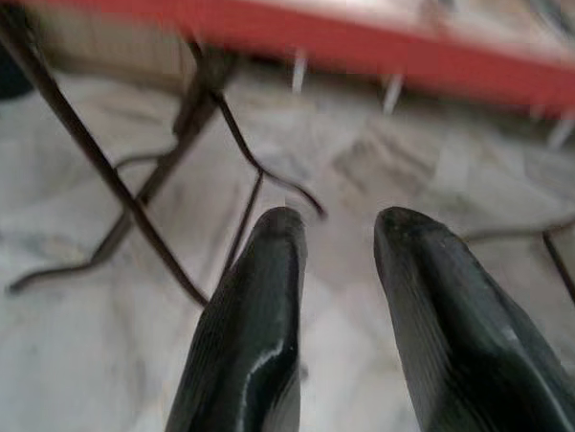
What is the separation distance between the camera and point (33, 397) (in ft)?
2.34

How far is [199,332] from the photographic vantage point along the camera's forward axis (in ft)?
0.20

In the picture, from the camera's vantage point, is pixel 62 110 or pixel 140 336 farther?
pixel 140 336

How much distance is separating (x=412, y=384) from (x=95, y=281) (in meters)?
0.91

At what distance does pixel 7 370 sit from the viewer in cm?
73.3

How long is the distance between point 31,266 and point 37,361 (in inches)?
8.59

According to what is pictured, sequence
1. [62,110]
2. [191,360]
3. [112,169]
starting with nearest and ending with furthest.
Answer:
[191,360] → [62,110] → [112,169]

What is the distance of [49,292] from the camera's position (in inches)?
32.22

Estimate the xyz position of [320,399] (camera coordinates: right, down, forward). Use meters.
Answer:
(0.066, 0.366, 0.767)

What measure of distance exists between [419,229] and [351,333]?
841 millimetres

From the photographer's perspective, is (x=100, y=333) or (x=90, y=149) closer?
(x=90, y=149)

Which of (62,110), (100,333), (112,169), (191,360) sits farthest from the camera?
(100,333)

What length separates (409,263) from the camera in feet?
0.24

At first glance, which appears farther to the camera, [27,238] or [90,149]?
[27,238]

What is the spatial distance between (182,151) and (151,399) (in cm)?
47.0

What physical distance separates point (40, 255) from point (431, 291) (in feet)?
3.29

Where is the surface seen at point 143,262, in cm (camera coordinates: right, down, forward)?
(-34.2, 11.0, 89.8)

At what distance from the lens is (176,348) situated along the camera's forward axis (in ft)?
2.57

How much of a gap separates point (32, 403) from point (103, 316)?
0.615 feet

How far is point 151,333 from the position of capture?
0.80 metres

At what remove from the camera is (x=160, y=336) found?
0.79 metres

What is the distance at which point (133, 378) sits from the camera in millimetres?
739

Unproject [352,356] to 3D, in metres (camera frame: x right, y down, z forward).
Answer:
(0.140, 0.304, 0.832)
